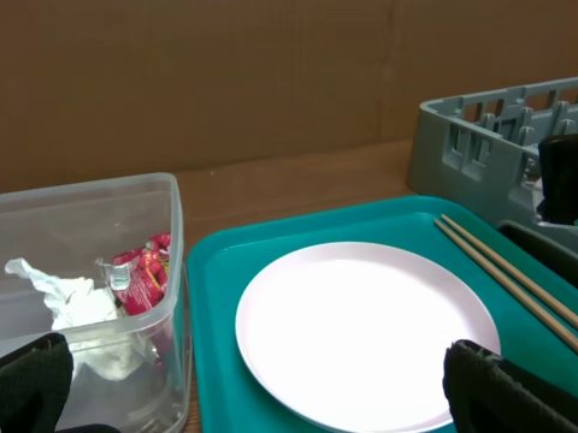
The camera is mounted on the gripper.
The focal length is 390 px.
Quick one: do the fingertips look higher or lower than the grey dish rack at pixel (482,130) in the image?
lower
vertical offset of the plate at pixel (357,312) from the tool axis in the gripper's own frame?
down 13.4 centimeters
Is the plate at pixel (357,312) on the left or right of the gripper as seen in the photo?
right
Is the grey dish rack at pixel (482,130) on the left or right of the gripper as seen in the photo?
right
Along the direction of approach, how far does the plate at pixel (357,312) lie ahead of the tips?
17.8 centimeters
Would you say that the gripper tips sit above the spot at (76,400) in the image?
yes
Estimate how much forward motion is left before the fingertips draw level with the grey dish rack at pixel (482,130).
31.6 centimeters
